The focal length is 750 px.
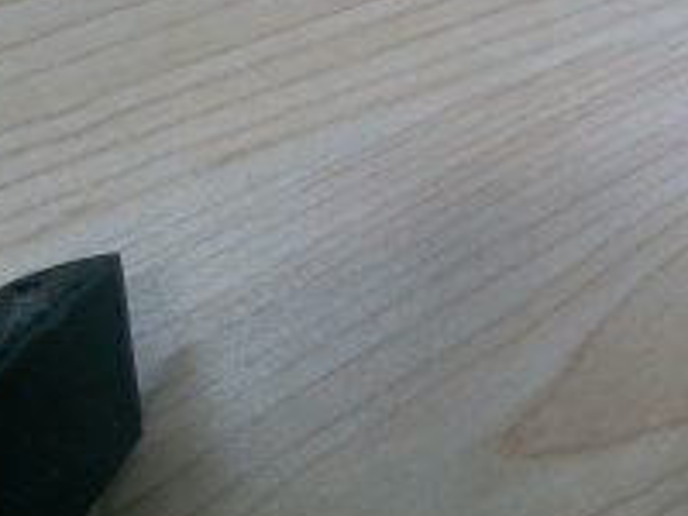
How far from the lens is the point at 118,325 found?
0.083 metres

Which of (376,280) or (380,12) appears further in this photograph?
(380,12)

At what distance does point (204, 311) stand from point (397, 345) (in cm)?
2.7

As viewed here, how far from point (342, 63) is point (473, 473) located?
0.067 meters

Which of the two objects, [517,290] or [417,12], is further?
[417,12]

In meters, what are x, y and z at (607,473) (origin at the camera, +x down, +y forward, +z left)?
(0.027, 0.090, -0.033)

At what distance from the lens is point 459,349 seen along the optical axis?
0.324ft

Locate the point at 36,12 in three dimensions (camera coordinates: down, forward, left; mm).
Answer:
(-41, 132, 51)

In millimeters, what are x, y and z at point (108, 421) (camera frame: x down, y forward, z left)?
(17, 81, 24)

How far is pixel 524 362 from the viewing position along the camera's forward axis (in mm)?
97

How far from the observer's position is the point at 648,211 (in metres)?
0.104

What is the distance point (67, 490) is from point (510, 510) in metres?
0.050

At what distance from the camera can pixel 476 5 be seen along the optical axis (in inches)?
4.87

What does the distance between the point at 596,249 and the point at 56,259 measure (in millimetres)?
77

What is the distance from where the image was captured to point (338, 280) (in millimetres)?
105

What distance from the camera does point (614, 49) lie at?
117mm

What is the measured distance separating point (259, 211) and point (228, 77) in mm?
25

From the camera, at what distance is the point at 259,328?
103 mm

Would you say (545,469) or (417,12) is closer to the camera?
(545,469)

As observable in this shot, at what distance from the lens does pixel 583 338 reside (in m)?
0.097

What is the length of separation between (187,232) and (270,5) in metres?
0.044
